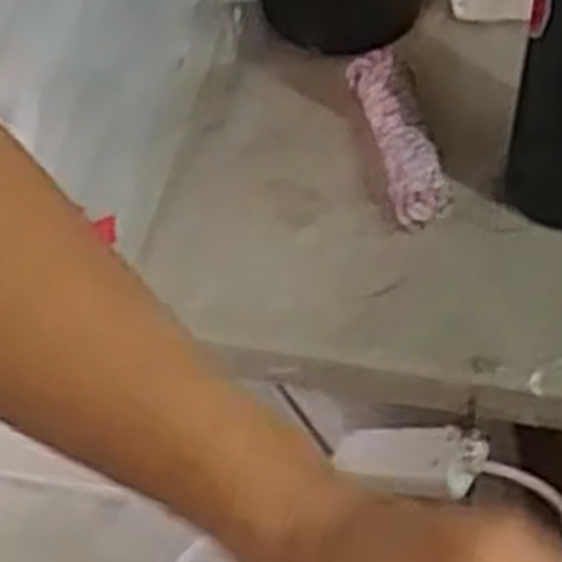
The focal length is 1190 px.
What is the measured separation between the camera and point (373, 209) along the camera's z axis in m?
0.73

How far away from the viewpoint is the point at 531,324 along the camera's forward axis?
67.4 centimetres

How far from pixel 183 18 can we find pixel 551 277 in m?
0.32

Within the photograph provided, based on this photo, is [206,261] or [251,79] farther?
[251,79]

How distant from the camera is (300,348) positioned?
68.6 centimetres

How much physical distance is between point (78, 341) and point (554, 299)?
14.11 inches

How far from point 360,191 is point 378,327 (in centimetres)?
9.6

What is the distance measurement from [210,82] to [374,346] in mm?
229

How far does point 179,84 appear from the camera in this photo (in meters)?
0.79

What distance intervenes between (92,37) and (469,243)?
0.863ft

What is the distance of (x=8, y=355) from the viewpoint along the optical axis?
41.2cm

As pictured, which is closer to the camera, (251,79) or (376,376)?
(376,376)

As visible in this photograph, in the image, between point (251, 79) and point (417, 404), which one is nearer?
point (417, 404)

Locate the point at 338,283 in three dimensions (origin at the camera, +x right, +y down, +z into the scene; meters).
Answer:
(0.034, 0.001, 0.704)

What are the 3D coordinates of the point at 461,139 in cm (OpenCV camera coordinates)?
(12.7, -9.9, 82.7)

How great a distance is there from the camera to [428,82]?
0.81 m

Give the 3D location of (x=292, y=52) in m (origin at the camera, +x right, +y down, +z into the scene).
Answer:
(0.008, -0.155, 0.809)

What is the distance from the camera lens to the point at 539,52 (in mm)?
649

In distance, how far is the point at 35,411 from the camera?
1.385 ft

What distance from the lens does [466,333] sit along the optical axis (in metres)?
0.68

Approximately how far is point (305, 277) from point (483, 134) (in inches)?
7.66
